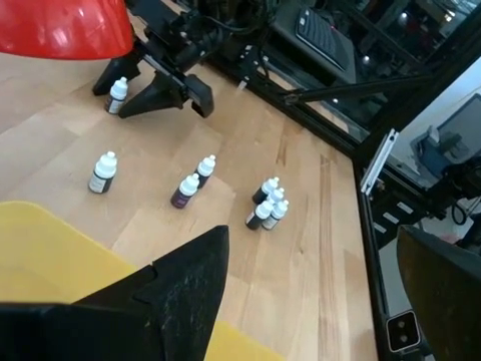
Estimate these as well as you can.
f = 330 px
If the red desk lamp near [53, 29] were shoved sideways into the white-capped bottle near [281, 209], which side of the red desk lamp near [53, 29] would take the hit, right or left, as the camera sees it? right
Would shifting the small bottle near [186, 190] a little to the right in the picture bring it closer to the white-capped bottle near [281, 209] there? yes
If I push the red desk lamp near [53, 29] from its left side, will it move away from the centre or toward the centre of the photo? toward the centre
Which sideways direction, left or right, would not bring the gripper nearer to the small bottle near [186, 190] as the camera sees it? right
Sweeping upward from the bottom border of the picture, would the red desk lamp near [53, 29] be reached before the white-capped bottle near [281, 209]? no
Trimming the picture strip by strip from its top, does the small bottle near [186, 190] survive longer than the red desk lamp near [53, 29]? yes
